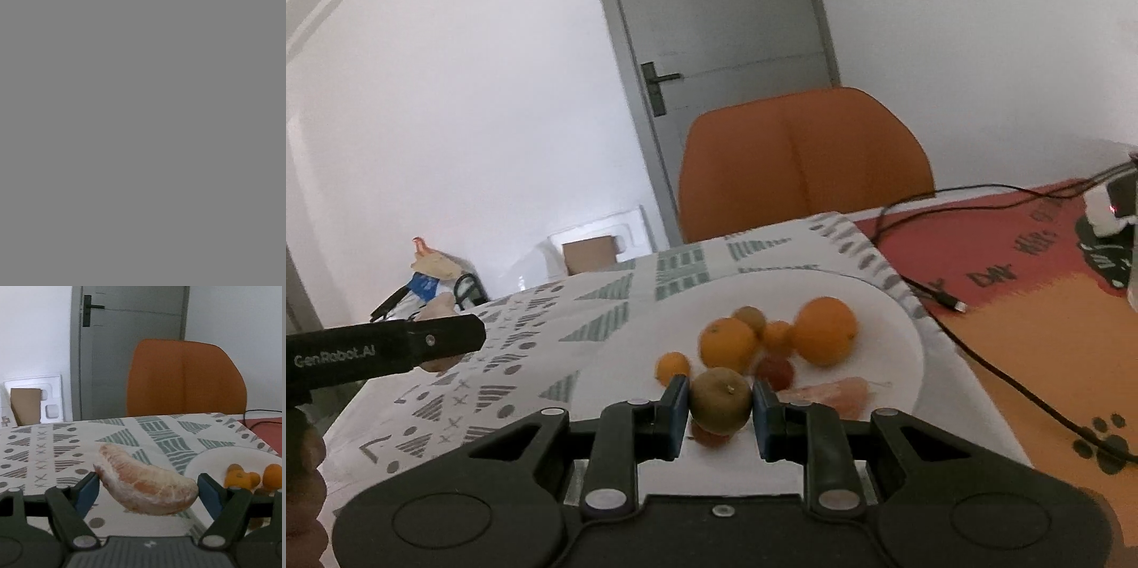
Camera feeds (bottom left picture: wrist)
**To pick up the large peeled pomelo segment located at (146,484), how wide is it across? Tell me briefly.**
Close to 3.3 centimeters.

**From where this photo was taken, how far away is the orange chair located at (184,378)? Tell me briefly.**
The camera is 76.9 centimeters from the orange chair located at (184,378).

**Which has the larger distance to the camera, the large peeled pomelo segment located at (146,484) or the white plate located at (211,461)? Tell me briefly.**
The white plate is further away.

